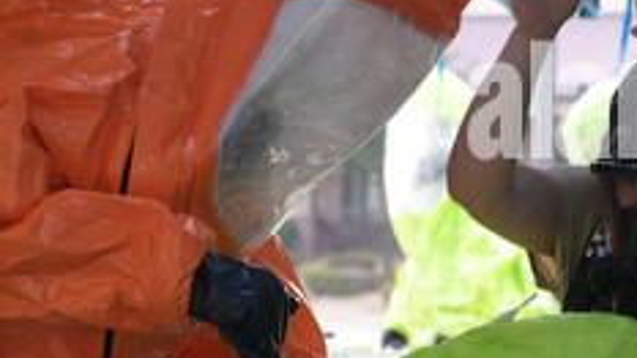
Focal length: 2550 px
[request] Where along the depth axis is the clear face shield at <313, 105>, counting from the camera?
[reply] Approx. 422cm
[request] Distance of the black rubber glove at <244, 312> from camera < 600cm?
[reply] Yep
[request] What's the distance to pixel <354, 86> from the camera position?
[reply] Approx. 424cm
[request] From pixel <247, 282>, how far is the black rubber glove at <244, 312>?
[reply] Approx. 5cm
